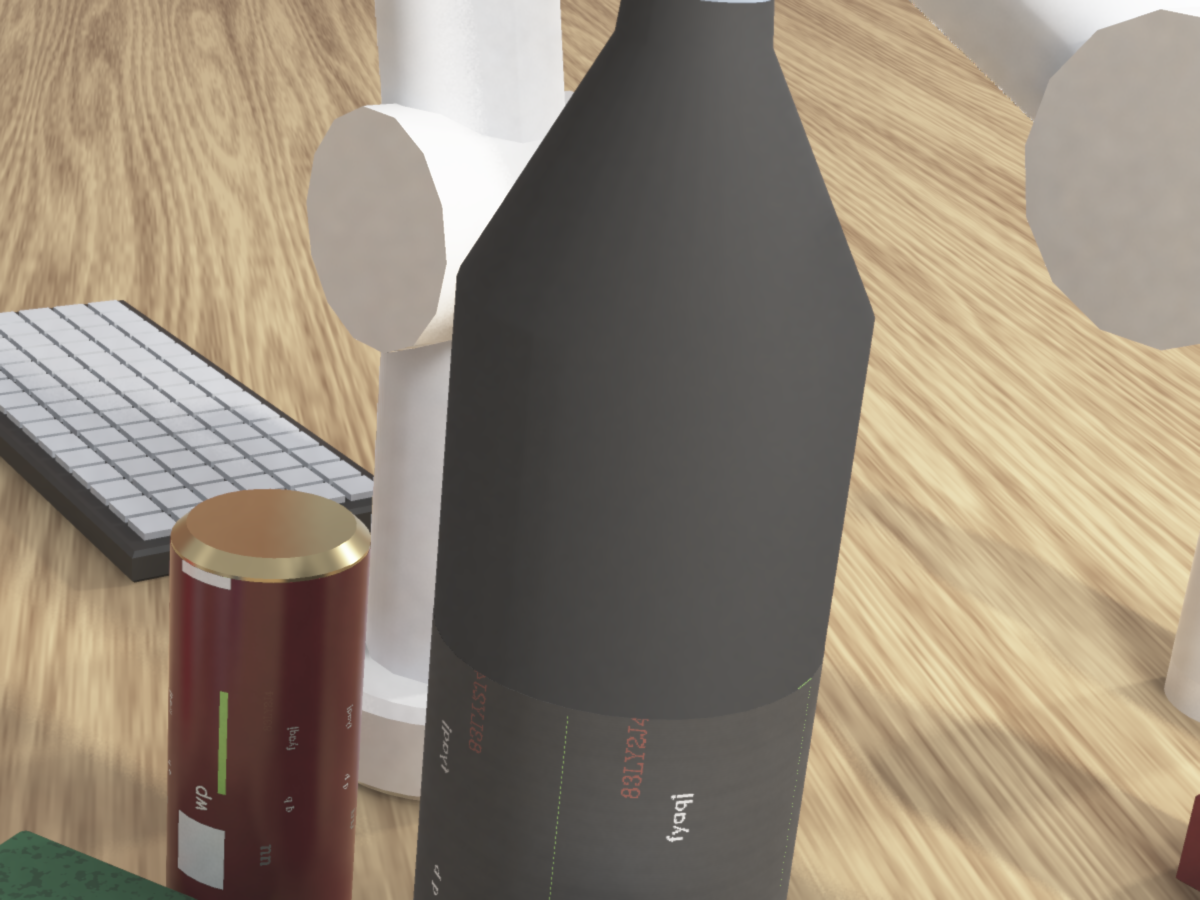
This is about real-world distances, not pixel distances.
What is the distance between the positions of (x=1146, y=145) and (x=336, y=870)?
0.291 meters

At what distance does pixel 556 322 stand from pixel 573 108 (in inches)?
1.81

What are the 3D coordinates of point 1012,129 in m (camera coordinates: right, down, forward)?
(0.387, -0.301, 1.805)

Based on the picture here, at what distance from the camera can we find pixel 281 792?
0.515 metres

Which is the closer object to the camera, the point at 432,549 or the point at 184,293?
the point at 432,549

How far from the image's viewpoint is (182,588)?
1.645 feet

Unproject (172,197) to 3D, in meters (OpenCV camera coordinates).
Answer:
(-0.291, -0.172, 1.308)

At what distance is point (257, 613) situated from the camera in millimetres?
494

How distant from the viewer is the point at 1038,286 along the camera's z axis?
1303 mm

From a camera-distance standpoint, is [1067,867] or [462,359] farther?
[1067,867]

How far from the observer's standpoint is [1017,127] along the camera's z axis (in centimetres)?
181.6

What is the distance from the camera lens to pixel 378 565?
64.1cm

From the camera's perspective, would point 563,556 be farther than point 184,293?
No

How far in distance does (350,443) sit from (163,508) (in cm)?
14.3

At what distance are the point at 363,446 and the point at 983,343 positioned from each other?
431mm

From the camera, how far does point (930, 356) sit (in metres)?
1.138

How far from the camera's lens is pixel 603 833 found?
1.317ft
